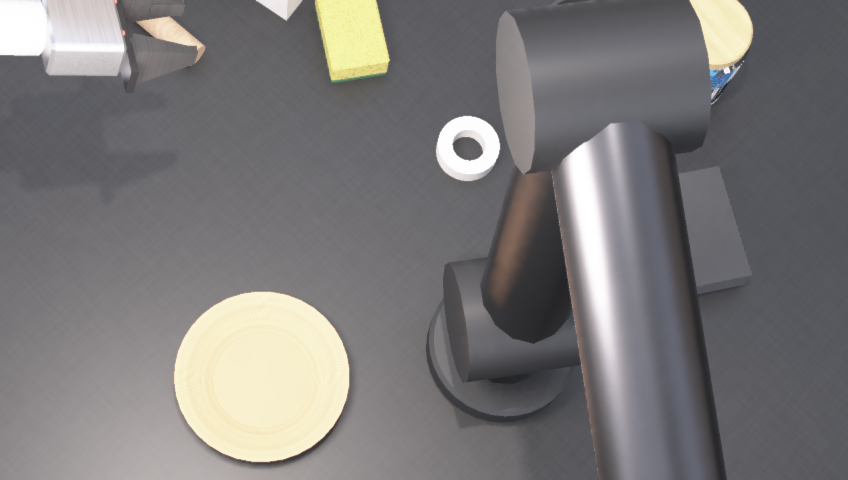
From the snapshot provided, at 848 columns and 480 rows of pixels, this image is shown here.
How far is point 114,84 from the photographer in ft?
5.24

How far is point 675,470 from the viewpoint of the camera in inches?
40.12

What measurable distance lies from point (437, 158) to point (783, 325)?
0.36 m

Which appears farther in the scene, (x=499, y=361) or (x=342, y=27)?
(x=342, y=27)

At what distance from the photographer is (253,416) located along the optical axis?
1506mm

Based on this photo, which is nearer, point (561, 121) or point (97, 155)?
point (561, 121)

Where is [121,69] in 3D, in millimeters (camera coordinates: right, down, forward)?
(-233, -131, 1293)

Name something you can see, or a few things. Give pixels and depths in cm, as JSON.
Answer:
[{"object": "plate", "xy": [261, 376], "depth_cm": 151.8}]

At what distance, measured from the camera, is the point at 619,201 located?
1030mm

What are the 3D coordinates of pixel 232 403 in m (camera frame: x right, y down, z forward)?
(-0.172, 0.147, 1.508)

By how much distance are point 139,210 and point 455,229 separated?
296mm

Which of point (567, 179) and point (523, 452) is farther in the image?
point (523, 452)

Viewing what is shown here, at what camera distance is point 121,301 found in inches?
60.29

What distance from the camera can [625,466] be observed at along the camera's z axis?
1.03m

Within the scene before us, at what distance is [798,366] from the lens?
5.172ft

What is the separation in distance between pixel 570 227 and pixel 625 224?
3.8 cm

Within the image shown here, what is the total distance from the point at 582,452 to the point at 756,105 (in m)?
0.40

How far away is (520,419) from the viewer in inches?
60.11
